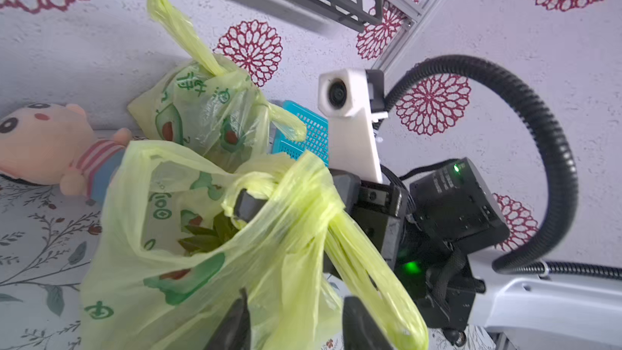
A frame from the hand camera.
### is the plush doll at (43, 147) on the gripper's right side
No

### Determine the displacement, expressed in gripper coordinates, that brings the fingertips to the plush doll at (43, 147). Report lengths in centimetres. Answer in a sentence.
In the end effector's own frame, reaching the plush doll at (43, 147) takes a move of 30.9 cm left, 3.1 cm down and 21.8 cm forward.

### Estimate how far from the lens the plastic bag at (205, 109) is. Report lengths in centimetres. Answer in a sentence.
The camera is separated from the plastic bag at (205, 109) by 32.6 cm.

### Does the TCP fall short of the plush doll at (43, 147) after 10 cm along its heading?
Yes

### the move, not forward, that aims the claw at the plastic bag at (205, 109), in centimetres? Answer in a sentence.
The horizontal and vertical correction to target the plastic bag at (205, 109) is 12.5 cm left and 0.0 cm up.

